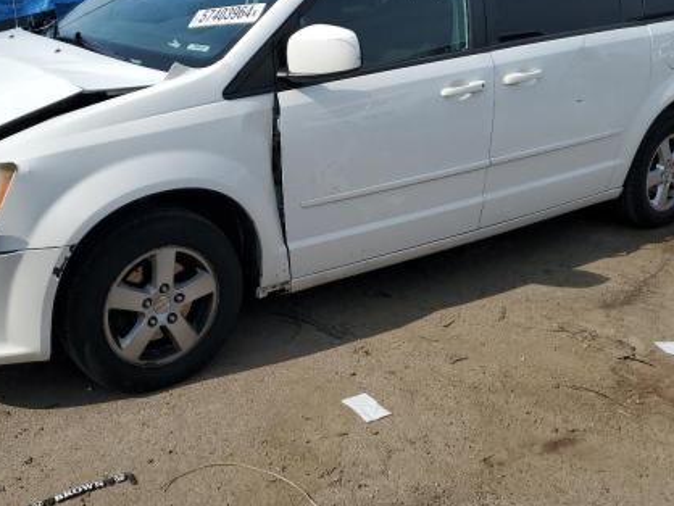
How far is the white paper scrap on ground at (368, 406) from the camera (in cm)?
340.6
